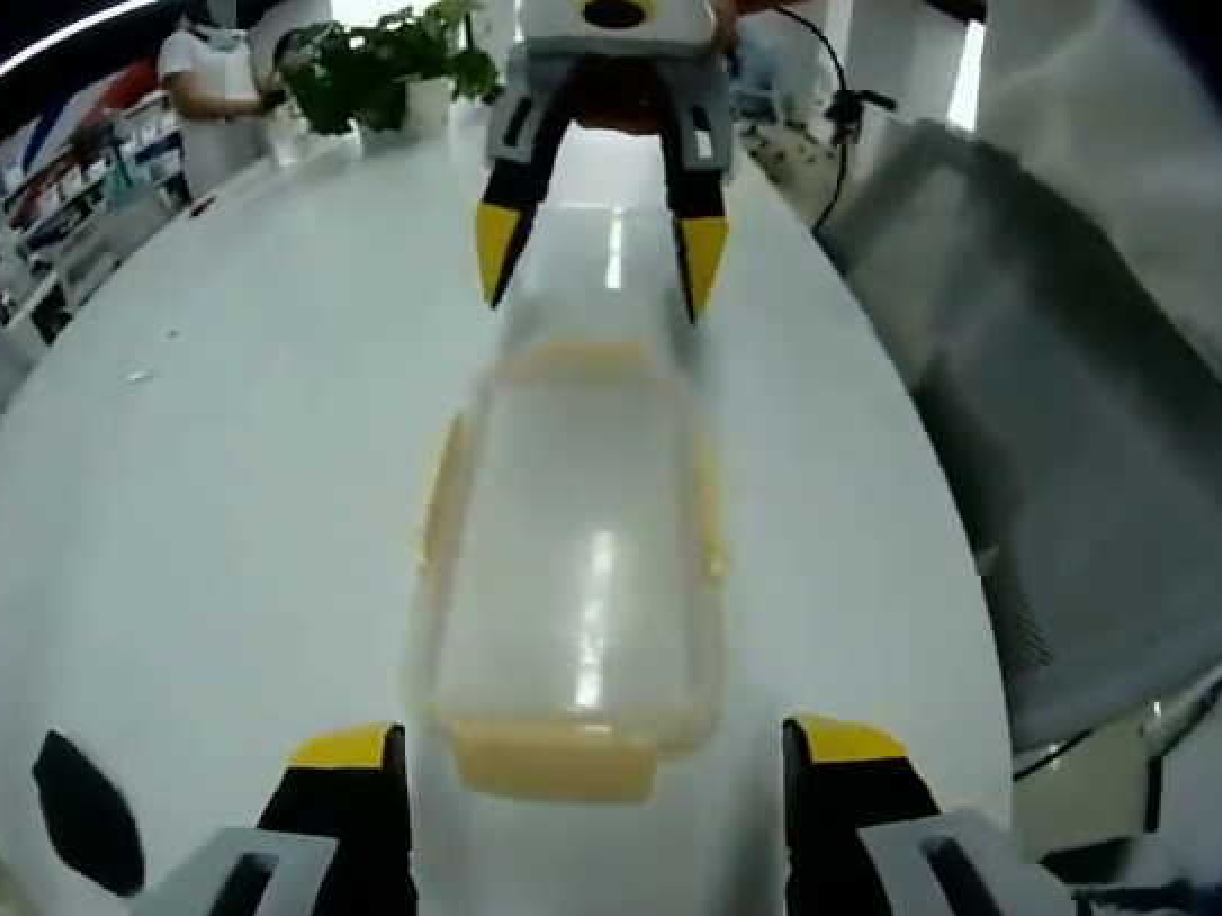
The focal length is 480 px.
Question: What's the actual width across the food container @ x=568, y=644? (Unit: cm) Roughly is fine. Format: JSON
Answer: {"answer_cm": 12}

Question: How far is the food container @ x=568, y=644 from me, looking through this camera? (Unit: cm) Roughly is fine. Format: JSON
Answer: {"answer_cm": 16}

